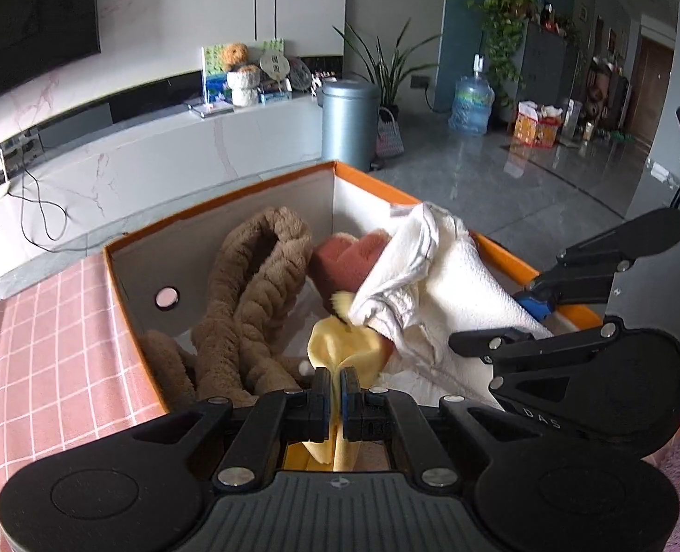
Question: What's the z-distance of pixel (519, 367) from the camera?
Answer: Approx. 12.6 cm.

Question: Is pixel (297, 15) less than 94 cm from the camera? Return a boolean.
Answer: False

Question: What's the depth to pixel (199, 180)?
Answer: Approx. 132.2 cm.

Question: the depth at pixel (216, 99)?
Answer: Approx. 134.9 cm.

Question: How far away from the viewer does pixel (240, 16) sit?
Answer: Approx. 117.7 cm.

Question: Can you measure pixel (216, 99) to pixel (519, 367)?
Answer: Approx. 161.3 cm.

